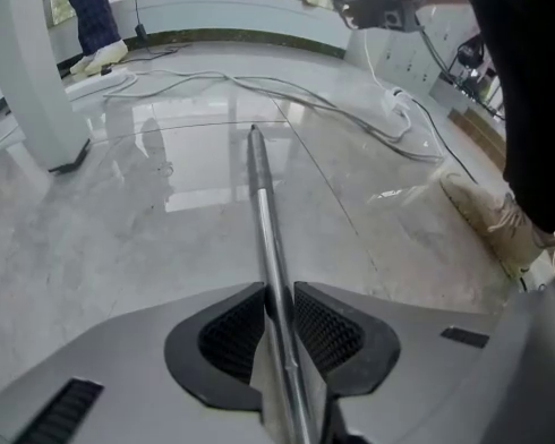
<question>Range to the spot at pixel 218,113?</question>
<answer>225 mm</answer>
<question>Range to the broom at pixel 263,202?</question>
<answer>151 mm</answer>
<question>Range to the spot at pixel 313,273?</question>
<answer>133 mm</answer>
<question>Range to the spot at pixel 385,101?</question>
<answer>453 mm</answer>
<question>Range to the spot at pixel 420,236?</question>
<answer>170 mm</answer>
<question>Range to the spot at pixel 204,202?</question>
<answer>148 mm</answer>
